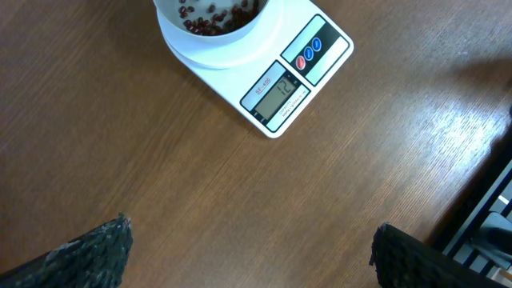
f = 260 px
Prompt: how far ahead of the gripper tips is the scale at (269,70) along its axis
Response: About 23.9 cm.

Prompt: how far left-right is the scale at (269,70) relative to the hand
Response: Right by 1.5 cm.

